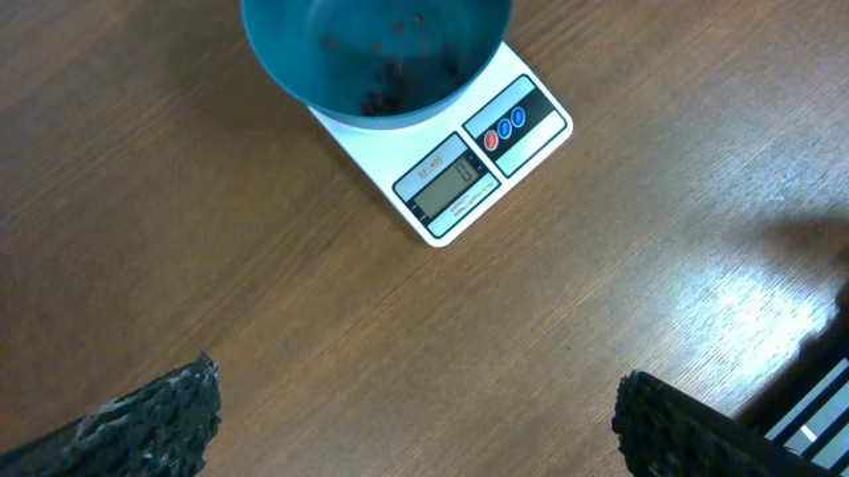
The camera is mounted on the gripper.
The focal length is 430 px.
Figure out the distance from the fingertips to the scale at pixel 443,164. Give it in cm. 25.7 cm
